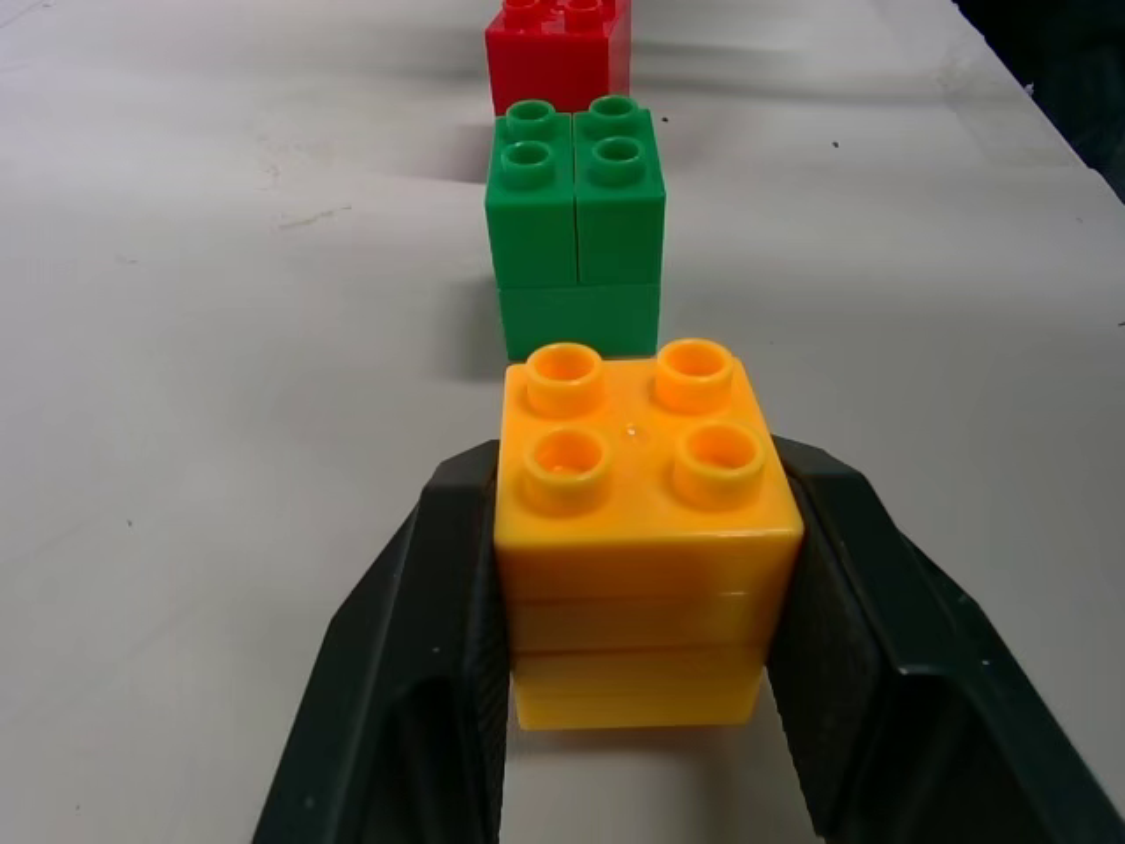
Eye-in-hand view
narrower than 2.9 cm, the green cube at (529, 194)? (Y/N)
Y
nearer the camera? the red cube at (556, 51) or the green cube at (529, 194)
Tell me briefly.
Pretty sure it's the green cube.
